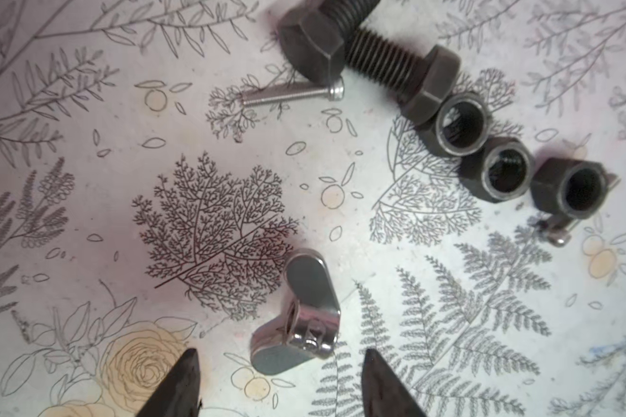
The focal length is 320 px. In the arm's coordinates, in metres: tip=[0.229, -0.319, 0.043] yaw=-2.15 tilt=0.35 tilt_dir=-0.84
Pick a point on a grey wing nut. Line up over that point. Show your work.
Grey wing nut: at (295, 318)
Spot straight below the gripper: (279, 307)
Gap right in the image ≈ 0.005 m
Gap up in the image ≈ 0.000 m
Image right, in the arm's axes = (cos(yaw), sin(yaw)) = (cos(-2.15), sin(-2.15)) = (-0.547, -0.837)
Image up, in the arm's axes = (-sin(yaw), cos(yaw)) = (0.837, -0.547)
Move = gap right * image right + gap up * image up = 0.005 * (-0.547, -0.837) + 0.000 * (0.837, -0.547) = (-0.003, -0.004) m
Target = tip + move = (0.229, -0.319) + (-0.003, -0.004) = (0.226, -0.323) m
Distance to move = sqrt((-0.003)^2 + (-0.004)^2) = 0.005 m
Lined up to begin with (within 0.02 m)? 0.005 < 0.02, so yes
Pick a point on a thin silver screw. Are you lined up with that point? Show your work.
Thin silver screw: at (293, 93)
Spot straight below the gripper: (279, 307)
Gap right in the image ≈ 0.005 m
Gap up in the image ≈ 0.076 m
Image right, in the arm's axes = (cos(yaw), sin(yaw)) = (cos(-2.15), sin(-2.15)) = (-0.547, -0.837)
Image up, in the arm's axes = (-sin(yaw), cos(yaw)) = (0.837, -0.547)
Move = gap right * image right + gap up * image up = 0.005 * (-0.547, -0.837) + 0.076 * (0.837, -0.547) = (0.061, -0.046) m
Target = tip + move = (0.229, -0.319) + (0.061, -0.046) = (0.290, -0.365) m
Distance to move = sqrt(0.061^2 + (-0.046)^2) = 0.076 m
Lined up (within 0.02 m)? 0.076 >= 0.02, so no
